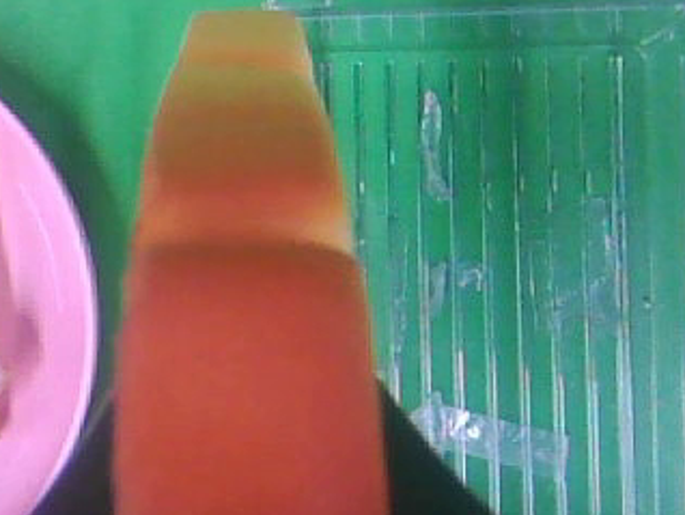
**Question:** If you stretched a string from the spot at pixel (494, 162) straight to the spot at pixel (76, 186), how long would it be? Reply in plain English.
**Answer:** Roughly 14.8 cm in a straight line.

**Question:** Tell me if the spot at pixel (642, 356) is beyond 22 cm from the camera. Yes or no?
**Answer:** yes

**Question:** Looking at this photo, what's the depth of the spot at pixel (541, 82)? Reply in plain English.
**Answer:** Roughly 37.6 cm.

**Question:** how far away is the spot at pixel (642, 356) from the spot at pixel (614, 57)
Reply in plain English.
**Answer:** They're about 10.1 cm apart.

